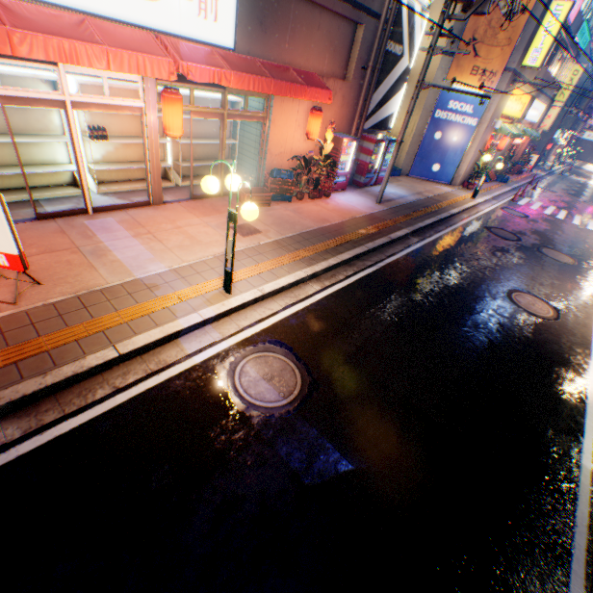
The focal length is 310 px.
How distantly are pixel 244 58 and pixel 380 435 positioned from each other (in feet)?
30.0

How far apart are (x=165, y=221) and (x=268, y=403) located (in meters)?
5.73

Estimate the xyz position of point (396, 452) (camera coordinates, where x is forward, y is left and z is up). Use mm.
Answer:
(4262, -1377, -2162)

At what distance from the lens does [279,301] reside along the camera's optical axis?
21.2ft

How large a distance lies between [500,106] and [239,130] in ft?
48.9

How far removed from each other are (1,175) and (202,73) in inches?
212

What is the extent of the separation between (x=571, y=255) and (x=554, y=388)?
32.7 feet

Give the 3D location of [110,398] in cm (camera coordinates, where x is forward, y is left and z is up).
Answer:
(412, 248, -136)

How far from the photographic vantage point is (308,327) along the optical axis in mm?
6011

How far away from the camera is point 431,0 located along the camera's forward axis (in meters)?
11.9

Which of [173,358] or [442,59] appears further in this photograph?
[442,59]

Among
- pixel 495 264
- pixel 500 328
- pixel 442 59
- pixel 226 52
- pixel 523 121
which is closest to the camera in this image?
pixel 500 328

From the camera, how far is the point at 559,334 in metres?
7.57

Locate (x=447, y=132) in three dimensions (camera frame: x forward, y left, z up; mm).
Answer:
(16515, -8121, 8833)

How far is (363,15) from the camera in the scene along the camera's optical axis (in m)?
10.1

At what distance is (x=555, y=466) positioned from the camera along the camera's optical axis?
15.0 feet

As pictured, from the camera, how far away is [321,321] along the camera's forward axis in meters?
6.25

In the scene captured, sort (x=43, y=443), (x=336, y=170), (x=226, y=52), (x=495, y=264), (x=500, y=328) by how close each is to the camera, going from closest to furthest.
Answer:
(x=43, y=443)
(x=500, y=328)
(x=226, y=52)
(x=495, y=264)
(x=336, y=170)

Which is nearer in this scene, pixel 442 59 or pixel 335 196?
pixel 335 196

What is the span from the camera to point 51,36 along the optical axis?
196 inches

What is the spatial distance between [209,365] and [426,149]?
17.5 meters

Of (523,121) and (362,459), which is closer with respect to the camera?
(362,459)

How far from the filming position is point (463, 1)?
859 cm
